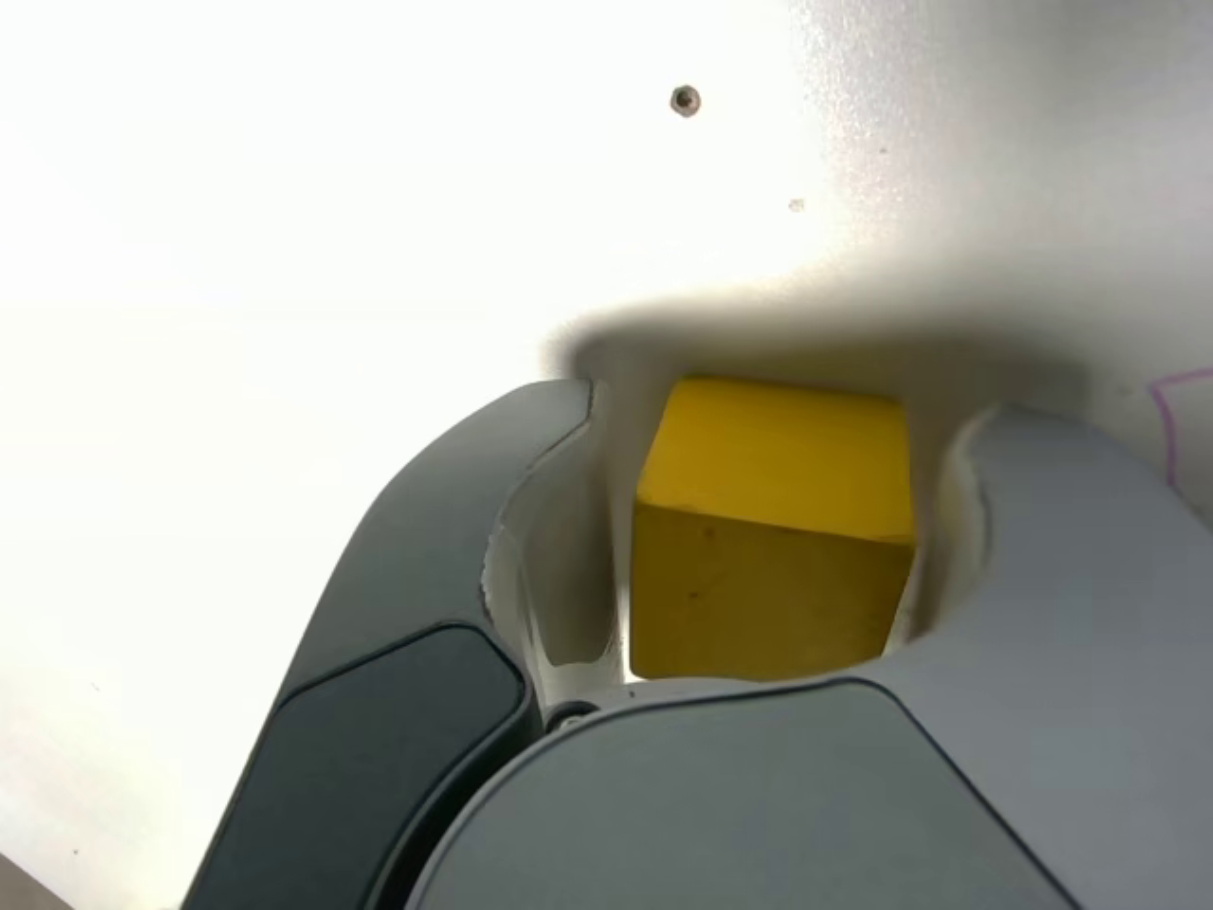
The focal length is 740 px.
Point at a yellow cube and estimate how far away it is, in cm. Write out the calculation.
Position in the image: (772, 531)
Endpoints: (634, 527), (913, 532)
Span in the image = √((913 − 634)² + (532 − 527)²) = 279 px
Real span ≈ 3.9 cm
Depth = focal length × real span / span in the image = 740 × 3.9 / 279 = 10.3 cm
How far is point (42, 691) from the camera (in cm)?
29.5
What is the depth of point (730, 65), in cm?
10.6
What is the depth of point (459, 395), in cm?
15.4
